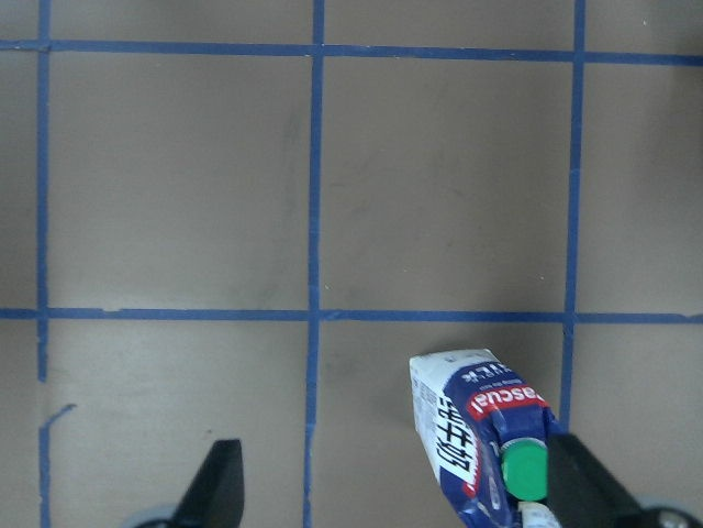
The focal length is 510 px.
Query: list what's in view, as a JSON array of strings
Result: ["drink carton with green cap", "grey-brown surface", "blue grid lines", "gripper fingers"]
Query: Along the viewing direction, how far away is the point at <426, 469> in cm? Just the number.
Result: 48.1
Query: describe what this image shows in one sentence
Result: A drink carton with a green cap lies on a grey-brown surface marked with a grid of blue lines, with dark gripper fingers at the bottom edge of the view.
